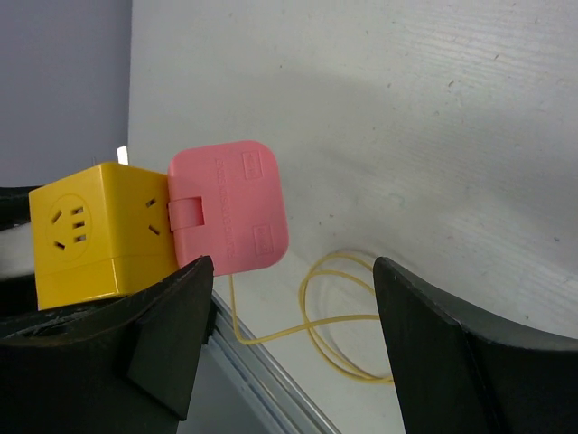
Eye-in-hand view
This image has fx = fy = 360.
| depth of the spot at pixel <199, 164> (cm) | 17 |
| depth at the spot at pixel <516, 129> (cm) | 19 |
| the spot at pixel <255, 295> depth value (cm) | 40 |
